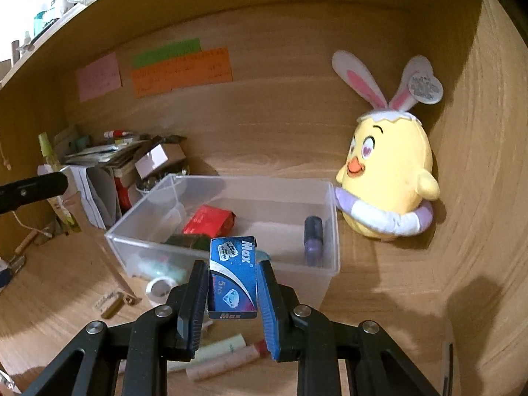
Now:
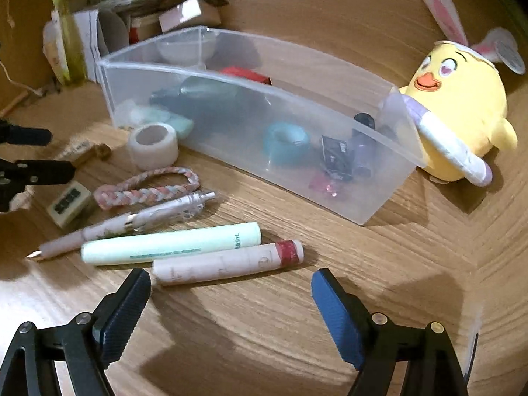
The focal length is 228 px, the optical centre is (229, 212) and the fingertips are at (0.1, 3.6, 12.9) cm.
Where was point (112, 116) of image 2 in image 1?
[124, 268]
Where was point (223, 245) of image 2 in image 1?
[223, 352]
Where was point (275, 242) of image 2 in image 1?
[254, 342]
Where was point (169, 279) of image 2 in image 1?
[197, 377]
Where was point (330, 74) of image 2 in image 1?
[278, 193]
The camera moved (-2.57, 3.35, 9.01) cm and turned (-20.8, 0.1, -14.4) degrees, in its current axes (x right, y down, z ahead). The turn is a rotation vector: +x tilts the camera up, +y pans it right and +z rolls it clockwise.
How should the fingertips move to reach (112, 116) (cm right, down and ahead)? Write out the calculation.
Same point in image 1: (124, 268)
Lens distortion: too large to triangulate
Estimated depth ≈ 19.6 cm
Right of the camera ≈ -12.0 cm
Down from the camera ≈ -9.8 cm
Offset = (right, down, depth) - fingertips = (-12.0, -9.8, 19.6) - (0.1, 3.6, 12.9) = (-12.1, -13.4, 6.7) cm
If I closed now, would that point be between the fingertips? no
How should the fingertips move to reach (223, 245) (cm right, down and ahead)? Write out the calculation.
Same point in image 1: (223, 352)
Lens distortion: too large to triangulate
Estimated depth ≈ 12.5 cm
Right of the camera = (x - centre x) × depth / focal length = (223 - 229) × 12.5 / 228 = -0.3 cm
Down from the camera = (y - centre y) × depth / focal length = (245 - 212) × 12.5 / 228 = 1.8 cm
Offset = (right, down, depth) - fingertips = (-0.3, 1.8, 12.5) - (0.1, 3.6, 12.9) = (-0.4, -1.8, -0.4) cm
If I closed now, would that point be between the fingertips? no
